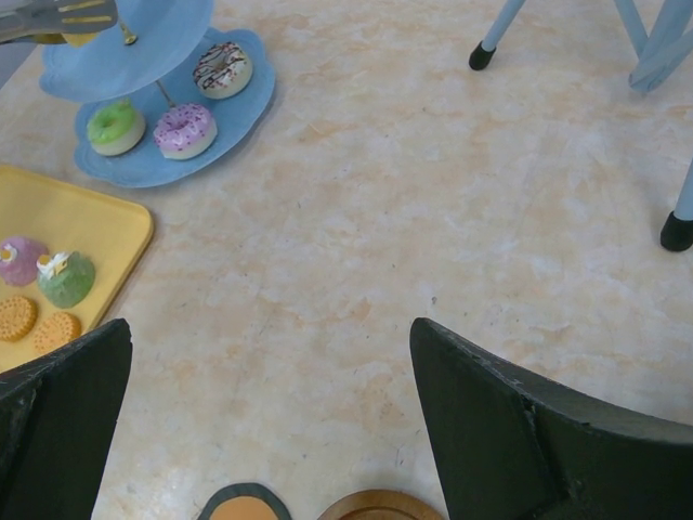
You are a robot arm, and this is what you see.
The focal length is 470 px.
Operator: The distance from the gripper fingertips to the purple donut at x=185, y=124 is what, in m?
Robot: about 0.407 metres
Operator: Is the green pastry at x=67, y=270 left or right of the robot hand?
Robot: left
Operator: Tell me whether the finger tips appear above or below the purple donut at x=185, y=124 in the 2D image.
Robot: below
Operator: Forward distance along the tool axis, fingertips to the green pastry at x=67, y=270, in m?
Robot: about 0.208 metres
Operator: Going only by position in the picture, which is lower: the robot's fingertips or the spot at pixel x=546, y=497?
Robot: the spot at pixel x=546, y=497
